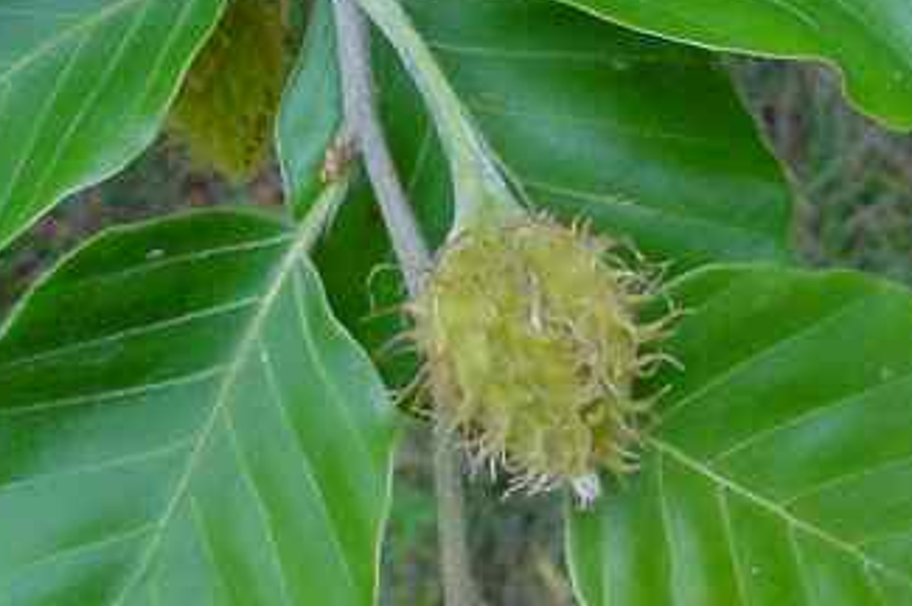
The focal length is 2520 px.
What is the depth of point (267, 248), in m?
0.223
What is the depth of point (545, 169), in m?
0.230
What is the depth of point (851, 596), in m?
0.206
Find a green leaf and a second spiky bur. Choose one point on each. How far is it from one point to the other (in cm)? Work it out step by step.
Green leaf: pixel (155, 509), depth ≈ 22.1 cm
Second spiky bur: pixel (540, 349), depth ≈ 19.5 cm
Gap across the image ≈ 3.5 cm
Depth gap = 22.1 − 19.5 = 2.6 cm
Distance = √(gap across the image² + depth gap²) = √(3.5² + 2.6²) = 4.4 cm
